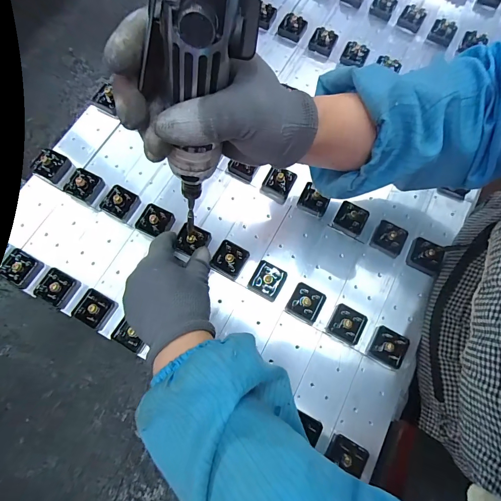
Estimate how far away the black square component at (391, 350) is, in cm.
35.7
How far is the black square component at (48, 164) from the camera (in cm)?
40.8
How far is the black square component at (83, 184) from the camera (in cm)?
40.2
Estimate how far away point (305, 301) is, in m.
0.367
